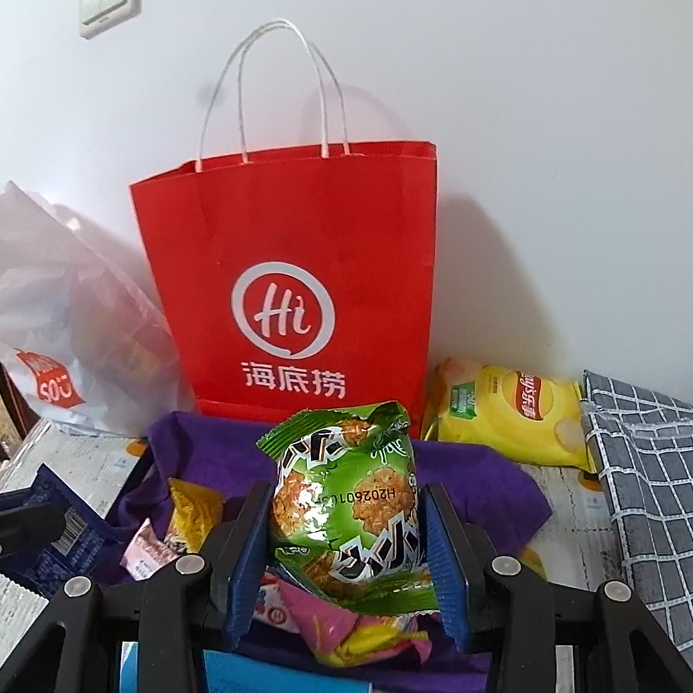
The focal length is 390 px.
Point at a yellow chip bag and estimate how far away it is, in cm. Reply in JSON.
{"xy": [520, 414], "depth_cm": 35.3}
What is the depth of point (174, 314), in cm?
30.8
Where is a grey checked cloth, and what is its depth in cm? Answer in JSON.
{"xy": [656, 448], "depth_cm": 32.7}
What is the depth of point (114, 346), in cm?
32.8
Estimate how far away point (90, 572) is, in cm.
13.8
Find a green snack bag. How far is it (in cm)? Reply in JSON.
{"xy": [345, 531], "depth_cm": 9.5}
